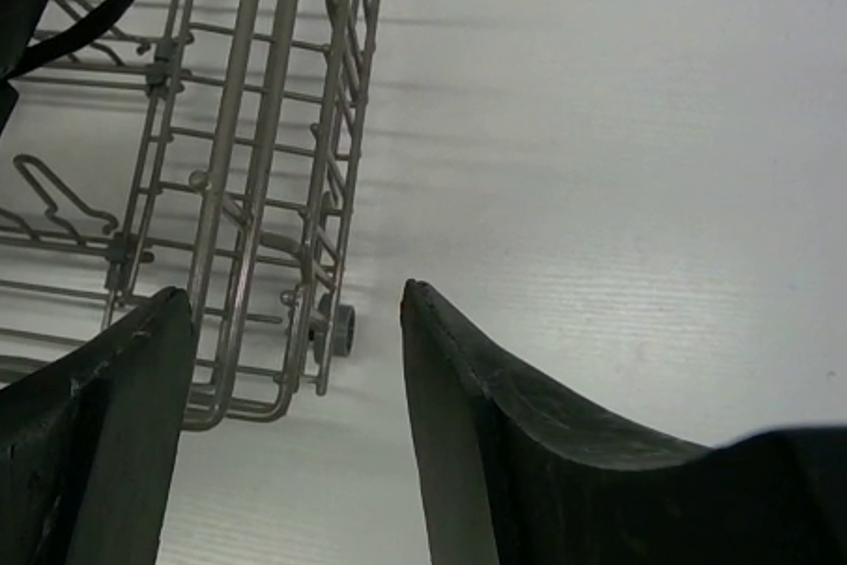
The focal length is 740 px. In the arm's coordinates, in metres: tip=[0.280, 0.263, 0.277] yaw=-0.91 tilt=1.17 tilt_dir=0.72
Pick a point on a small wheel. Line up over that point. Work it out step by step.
Small wheel: at (339, 326)
Going straight down, the gripper lands at: (388, 381)
Offset right in the picture ≈ -0.023 m
Offset up in the picture ≈ 0.027 m
Picture right, in the arm's axes = (cos(yaw), sin(yaw)) = (cos(-0.91), sin(-0.91)) = (0.614, -0.790)
Picture up, in the arm's axes = (-sin(yaw), cos(yaw)) = (0.790, 0.614)
Move = offset right * picture right + offset up * picture up = -0.023 * (0.614, -0.790) + 0.027 * (0.790, 0.614) = (0.007, 0.035) m
Target = tip + move = (0.280, 0.263) + (0.007, 0.035) = (0.287, 0.298) m
Distance to move = sqrt(0.007^2 + 0.035^2) = 0.036 m
Already lined up (within 0.02 m)? 0.036 >= 0.02, so no
